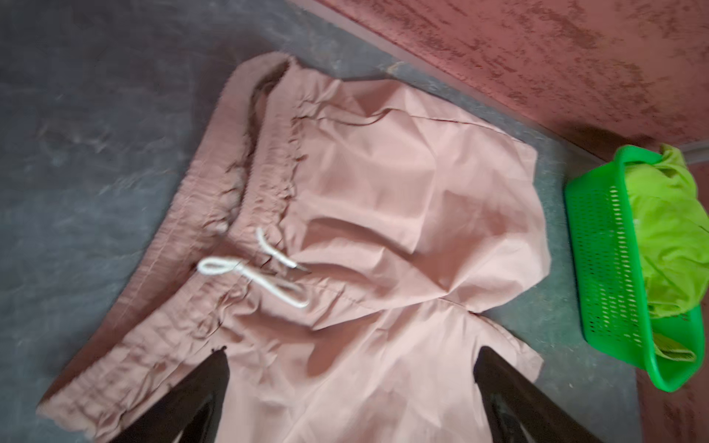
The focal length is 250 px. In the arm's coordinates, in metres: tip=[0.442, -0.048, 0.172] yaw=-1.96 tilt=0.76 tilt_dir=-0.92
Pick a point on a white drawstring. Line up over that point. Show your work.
White drawstring: at (253, 272)
Going straight down, the gripper lands at: (277, 306)
Gap right in the picture ≈ -0.022 m
Gap up in the picture ≈ 0.029 m
Picture right, in the arm's axes = (cos(yaw), sin(yaw)) = (cos(-1.96), sin(-1.96)) = (-0.379, -0.925)
Picture up, in the arm's axes = (-sin(yaw), cos(yaw)) = (0.925, -0.379)
Move = gap right · picture right + gap up · picture up = -0.022 · (-0.379, -0.925) + 0.029 · (0.925, -0.379) = (0.035, 0.009) m
New position = tip + move = (0.442, -0.048) + (0.035, 0.009) = (0.477, -0.039) m
Distance to move = √(0.035² + 0.009²) = 0.036 m
Lined up already (within 0.02 m)? 0.036 ≥ 0.02, so no
